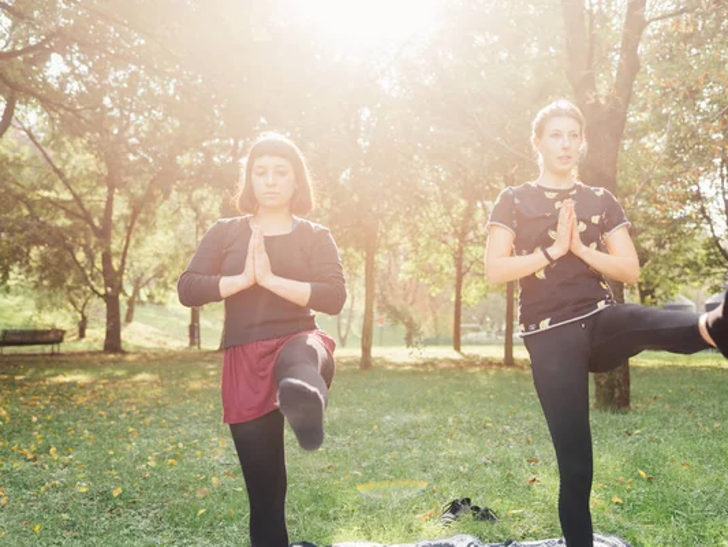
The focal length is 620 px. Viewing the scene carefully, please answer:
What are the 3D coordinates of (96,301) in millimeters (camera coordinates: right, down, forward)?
(-17889, 1874, 42030)

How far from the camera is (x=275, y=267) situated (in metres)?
3.48

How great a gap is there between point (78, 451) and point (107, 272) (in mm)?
16333

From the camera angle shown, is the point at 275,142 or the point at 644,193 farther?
the point at 644,193

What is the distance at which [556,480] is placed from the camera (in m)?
6.24

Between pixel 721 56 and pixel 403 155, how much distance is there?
8.40m

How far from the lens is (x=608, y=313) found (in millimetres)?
3339

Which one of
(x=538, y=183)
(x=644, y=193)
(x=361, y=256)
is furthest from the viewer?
(x=361, y=256)

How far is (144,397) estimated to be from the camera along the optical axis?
1378 centimetres

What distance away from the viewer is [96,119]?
18.4 metres

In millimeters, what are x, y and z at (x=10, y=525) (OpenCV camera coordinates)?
(-3064, 2183, 5461)

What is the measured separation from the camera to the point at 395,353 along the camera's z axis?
102 ft

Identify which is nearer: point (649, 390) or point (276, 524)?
point (276, 524)

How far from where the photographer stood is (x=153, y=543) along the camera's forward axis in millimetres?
5068

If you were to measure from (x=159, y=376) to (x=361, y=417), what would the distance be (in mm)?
9149

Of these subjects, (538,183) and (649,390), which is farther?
(649,390)

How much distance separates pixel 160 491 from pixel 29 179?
23.6 meters

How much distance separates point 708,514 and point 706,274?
2311cm

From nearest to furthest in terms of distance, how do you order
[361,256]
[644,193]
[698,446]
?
[698,446], [644,193], [361,256]

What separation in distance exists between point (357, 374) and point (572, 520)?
53.4 ft

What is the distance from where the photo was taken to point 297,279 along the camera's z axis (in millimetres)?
3506

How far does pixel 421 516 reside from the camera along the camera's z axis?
212 inches

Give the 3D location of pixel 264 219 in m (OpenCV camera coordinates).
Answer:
(-0.58, -0.31, 3.65)
